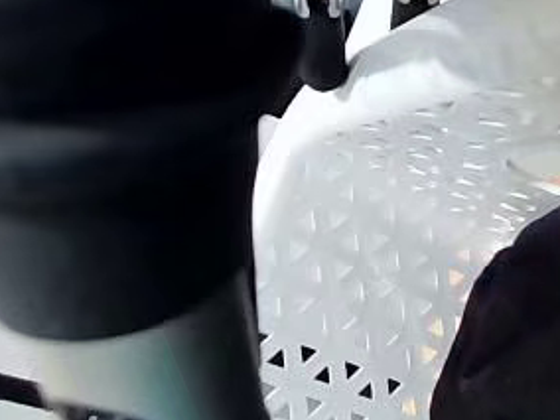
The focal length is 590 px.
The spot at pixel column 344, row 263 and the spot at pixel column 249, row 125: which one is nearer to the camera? The spot at pixel column 249, row 125
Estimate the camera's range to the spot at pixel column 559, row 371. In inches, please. 6.6 in
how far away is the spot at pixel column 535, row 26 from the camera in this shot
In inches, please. 3.7 in
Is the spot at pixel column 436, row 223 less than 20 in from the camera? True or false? True
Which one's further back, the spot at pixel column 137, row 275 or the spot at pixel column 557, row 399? The spot at pixel column 557, row 399
